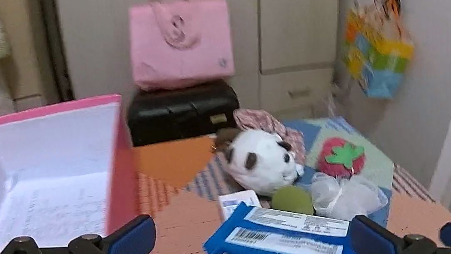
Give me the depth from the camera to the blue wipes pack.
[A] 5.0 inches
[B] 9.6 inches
[B]

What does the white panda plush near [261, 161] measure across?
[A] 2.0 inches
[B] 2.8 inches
[B]

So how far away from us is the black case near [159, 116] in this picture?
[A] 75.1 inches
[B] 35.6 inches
[B]

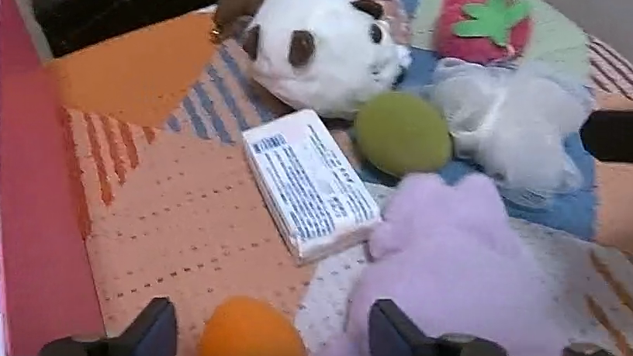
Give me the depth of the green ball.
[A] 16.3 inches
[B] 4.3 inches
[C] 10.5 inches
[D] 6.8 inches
[C]

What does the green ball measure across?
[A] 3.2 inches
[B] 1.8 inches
[B]

